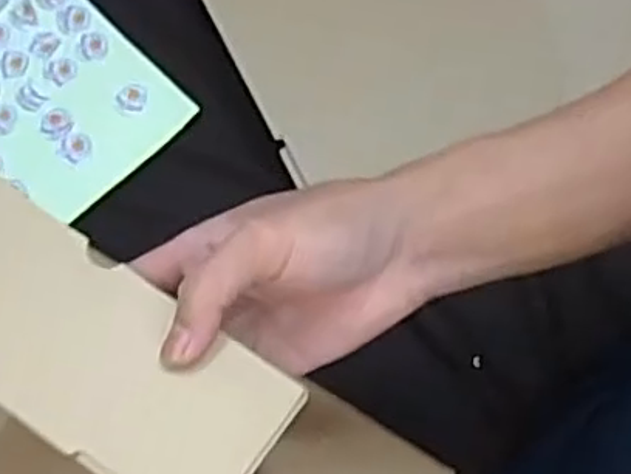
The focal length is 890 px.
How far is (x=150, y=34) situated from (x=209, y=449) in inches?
17.68

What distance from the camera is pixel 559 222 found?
36.8cm

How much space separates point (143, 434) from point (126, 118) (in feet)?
1.266

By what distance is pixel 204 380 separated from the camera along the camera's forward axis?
34.5 centimetres

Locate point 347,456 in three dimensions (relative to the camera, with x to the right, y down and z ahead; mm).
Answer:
(17, 119, 473)

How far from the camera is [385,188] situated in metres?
0.354

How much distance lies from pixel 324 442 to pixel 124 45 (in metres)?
0.382

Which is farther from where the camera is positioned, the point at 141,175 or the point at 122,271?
the point at 141,175

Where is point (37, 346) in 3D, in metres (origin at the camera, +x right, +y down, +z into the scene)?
(-0.112, 0.044, 0.351)

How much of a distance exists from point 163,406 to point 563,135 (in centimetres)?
19.2

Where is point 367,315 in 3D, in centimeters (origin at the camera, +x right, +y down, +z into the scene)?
(2.1, 3.3, 37.2)

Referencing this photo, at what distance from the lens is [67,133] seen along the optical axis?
0.671 meters

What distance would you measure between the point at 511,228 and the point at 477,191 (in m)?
0.022

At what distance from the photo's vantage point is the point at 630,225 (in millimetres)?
372

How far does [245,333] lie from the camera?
0.380 meters

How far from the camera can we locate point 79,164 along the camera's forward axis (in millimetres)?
665

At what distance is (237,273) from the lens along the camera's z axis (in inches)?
13.26

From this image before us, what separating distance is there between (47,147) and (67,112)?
0.033 metres

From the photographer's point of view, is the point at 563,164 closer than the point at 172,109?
Yes

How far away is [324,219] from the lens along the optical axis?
0.342 metres

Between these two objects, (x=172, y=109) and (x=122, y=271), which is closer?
(x=122, y=271)
